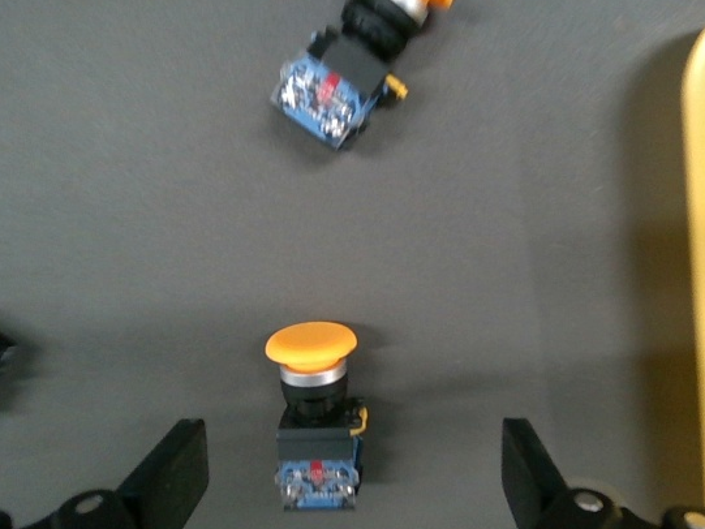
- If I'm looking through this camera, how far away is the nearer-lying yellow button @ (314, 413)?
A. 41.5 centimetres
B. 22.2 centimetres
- B
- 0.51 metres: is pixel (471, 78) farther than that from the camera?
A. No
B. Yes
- A
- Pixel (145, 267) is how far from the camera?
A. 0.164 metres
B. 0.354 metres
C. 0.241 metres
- C
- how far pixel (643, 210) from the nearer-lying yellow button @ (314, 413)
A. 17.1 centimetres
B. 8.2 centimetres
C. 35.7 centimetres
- A
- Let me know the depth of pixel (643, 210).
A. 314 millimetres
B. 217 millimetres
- B
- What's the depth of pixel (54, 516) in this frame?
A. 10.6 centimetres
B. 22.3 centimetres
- A
